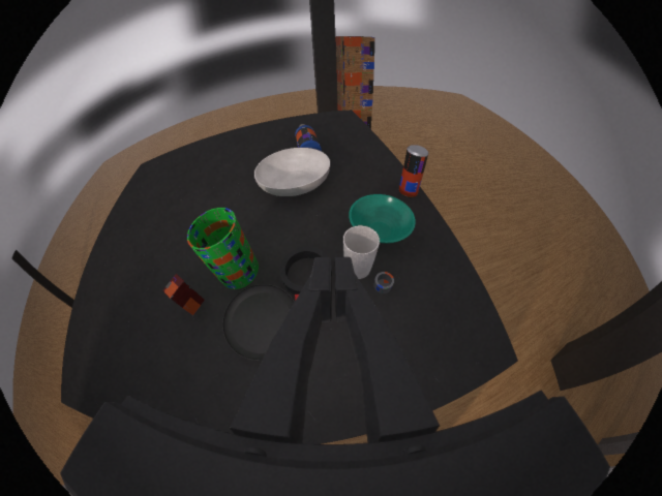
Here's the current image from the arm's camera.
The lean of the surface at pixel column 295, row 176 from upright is 89°.
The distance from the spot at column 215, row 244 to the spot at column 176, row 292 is 0.130m.
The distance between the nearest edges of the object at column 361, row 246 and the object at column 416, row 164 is 0.223m.
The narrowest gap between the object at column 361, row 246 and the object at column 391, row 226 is 0.011m.
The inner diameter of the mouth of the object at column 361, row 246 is 0.057m.
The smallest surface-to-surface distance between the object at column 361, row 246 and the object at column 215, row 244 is 0.171m.
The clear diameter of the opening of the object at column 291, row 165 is 0.198m.
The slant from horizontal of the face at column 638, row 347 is 90°.
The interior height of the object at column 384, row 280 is 0.020m.
